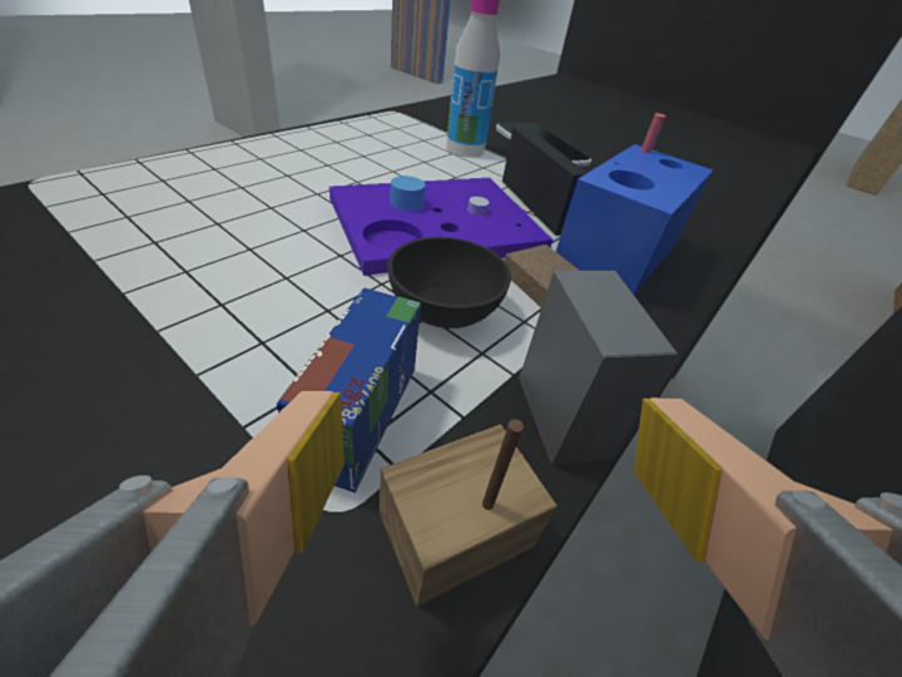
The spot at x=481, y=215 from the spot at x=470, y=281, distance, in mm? 108
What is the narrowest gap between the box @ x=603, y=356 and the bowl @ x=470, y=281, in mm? 38
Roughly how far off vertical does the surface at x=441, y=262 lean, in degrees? 28
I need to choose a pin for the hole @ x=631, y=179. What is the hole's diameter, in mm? 38
